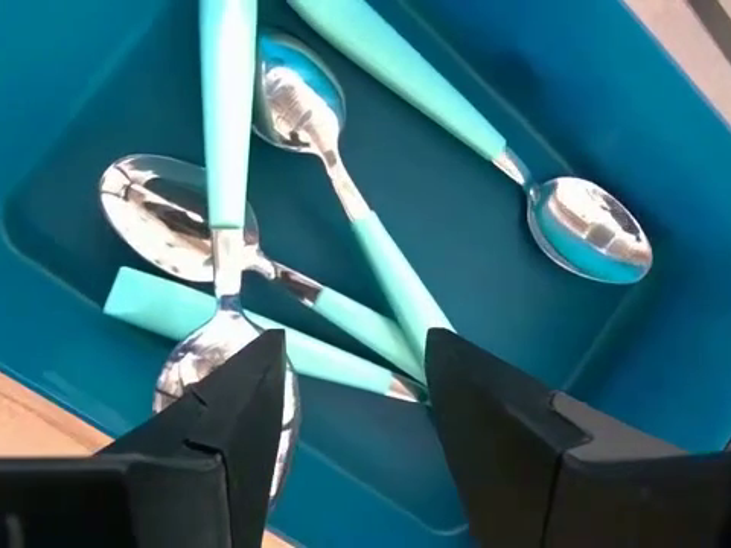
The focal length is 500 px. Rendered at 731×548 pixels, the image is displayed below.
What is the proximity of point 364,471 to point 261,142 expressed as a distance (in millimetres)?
144

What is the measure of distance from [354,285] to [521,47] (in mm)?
110

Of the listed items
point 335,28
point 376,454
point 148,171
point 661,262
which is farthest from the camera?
point 661,262

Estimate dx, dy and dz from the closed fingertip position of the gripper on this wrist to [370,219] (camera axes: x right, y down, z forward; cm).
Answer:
(0.1, -3.8, 7.9)

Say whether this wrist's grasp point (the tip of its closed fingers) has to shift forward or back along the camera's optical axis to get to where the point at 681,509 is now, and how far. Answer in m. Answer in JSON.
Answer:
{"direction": "back", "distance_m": 0.063}

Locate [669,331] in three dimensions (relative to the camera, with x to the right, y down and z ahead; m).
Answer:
(0.134, 0.025, 0.232)

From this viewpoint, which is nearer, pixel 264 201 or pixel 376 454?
pixel 264 201

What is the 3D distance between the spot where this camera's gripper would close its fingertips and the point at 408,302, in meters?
0.08

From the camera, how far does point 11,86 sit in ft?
0.42

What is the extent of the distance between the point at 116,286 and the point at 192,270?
0.03 meters

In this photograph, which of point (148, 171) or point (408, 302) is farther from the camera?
point (408, 302)

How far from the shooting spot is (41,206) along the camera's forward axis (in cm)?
16.5

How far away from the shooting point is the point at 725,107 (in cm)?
25.8

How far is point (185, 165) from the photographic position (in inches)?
6.50

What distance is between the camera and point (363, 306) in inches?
7.70

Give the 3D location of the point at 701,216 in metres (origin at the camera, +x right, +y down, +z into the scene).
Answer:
(0.137, -0.023, 0.215)

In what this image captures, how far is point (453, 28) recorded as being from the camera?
19.9 centimetres

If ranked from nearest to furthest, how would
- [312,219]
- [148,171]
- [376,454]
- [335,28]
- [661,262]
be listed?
[148,171] < [335,28] < [312,219] < [376,454] < [661,262]

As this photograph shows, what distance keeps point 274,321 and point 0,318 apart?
9.1 centimetres

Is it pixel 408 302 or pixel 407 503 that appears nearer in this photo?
pixel 408 302

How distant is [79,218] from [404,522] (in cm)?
18.6

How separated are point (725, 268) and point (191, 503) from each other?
247mm

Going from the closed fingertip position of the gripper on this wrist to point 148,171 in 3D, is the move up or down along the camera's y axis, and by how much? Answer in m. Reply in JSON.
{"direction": "up", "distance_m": 0.051}

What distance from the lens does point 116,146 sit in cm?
17.1

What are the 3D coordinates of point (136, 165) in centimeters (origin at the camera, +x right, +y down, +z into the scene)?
(-7.4, -3.5, 15.5)

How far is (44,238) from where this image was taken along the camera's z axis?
16.6 centimetres

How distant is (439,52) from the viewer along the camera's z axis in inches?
8.07
